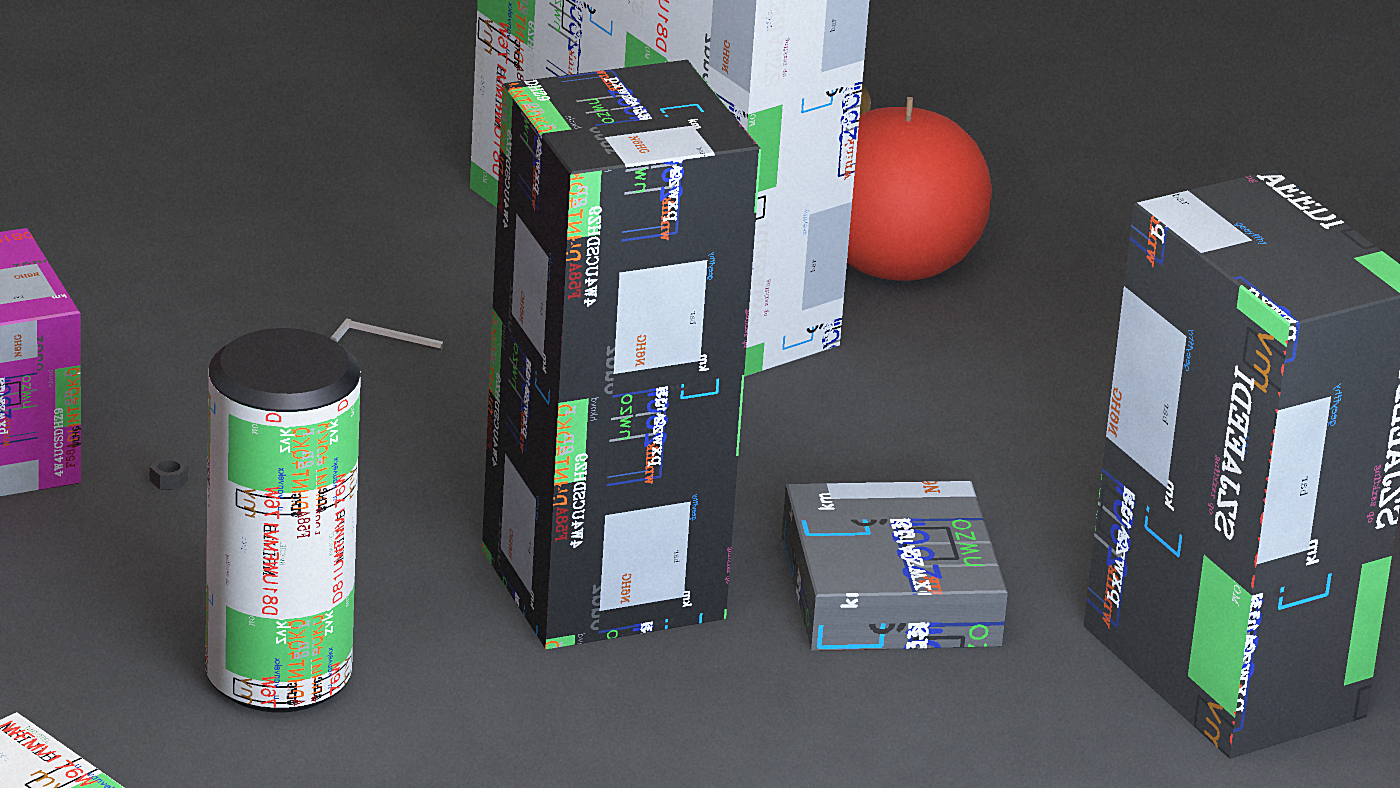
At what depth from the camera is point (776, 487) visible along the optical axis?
1.96 meters

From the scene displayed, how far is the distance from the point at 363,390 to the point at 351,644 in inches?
8.22

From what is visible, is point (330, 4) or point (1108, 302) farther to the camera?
point (330, 4)

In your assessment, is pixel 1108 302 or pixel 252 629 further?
pixel 1108 302

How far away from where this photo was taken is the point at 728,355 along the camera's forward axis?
181.2 centimetres

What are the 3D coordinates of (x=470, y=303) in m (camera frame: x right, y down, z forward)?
(-0.094, -0.037, 2.065)

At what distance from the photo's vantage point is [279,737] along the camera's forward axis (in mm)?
1792

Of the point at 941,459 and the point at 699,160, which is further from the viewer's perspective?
the point at 941,459

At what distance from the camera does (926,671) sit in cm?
185.3

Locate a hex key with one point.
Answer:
[386,334]

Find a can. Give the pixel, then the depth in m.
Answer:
(281, 518), 1.758 m

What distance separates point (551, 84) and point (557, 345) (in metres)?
0.10

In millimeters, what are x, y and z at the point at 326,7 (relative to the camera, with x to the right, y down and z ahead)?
(-170, -176, 2287)

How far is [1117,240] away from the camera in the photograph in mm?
2143

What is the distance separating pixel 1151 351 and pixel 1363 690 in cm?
15.1

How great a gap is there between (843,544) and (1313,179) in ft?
1.37

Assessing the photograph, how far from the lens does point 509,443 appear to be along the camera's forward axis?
1.85 metres

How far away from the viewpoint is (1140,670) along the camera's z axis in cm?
185.5

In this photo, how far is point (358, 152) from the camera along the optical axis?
217.0 cm
